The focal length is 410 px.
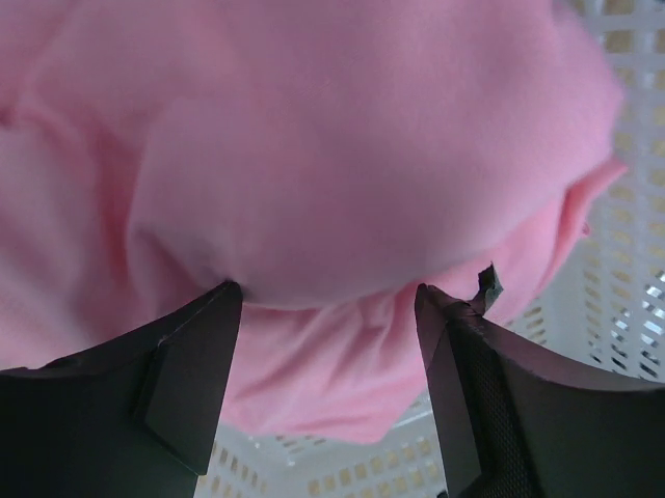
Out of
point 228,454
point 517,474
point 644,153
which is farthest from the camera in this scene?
point 228,454

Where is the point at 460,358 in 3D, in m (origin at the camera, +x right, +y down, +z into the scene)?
(0.032, 0.028, 0.102)

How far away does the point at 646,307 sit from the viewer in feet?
0.582

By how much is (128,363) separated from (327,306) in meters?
0.086

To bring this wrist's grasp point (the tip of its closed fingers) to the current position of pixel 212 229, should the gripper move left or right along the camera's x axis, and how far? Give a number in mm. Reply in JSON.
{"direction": "left", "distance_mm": 36}

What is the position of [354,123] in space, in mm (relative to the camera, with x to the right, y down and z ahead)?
(6, -38, 123)

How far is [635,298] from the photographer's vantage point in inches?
7.09

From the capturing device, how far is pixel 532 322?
0.221 m

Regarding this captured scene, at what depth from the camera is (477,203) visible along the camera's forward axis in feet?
0.424

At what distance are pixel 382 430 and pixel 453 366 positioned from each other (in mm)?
131

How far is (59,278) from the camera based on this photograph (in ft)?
0.411

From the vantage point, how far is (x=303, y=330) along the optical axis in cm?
15.6

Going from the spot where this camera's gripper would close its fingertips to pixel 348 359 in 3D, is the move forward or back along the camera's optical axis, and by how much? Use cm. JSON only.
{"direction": "forward", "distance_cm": 1.9}

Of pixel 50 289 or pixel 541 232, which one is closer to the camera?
pixel 50 289

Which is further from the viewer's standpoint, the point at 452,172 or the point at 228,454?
the point at 228,454

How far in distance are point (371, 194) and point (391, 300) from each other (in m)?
0.050

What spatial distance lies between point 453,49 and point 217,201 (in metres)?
0.083

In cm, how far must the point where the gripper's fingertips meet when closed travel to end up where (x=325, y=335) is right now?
2.0

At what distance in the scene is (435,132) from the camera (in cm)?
12.3

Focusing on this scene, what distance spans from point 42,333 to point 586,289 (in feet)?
0.762

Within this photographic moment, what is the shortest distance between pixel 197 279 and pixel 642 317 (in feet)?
0.634

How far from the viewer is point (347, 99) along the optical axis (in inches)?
4.74

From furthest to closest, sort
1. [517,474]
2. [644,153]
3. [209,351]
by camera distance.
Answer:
1. [644,153]
2. [209,351]
3. [517,474]

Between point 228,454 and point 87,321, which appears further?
point 228,454

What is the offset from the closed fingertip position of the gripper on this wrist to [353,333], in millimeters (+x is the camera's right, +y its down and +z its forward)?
(11, 16, 15)

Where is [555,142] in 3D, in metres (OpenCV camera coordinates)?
(0.068, -0.032, 0.124)

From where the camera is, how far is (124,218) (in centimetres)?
13.1
